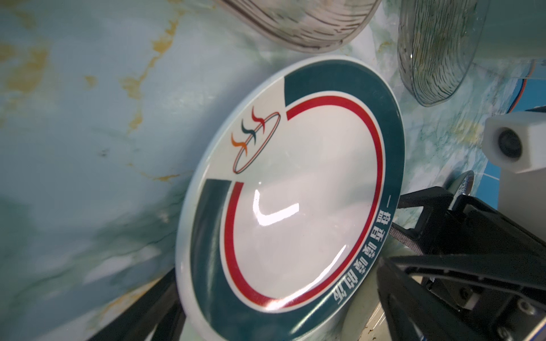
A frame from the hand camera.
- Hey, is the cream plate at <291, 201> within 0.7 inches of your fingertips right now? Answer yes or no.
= no
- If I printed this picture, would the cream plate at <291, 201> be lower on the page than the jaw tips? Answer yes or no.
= no
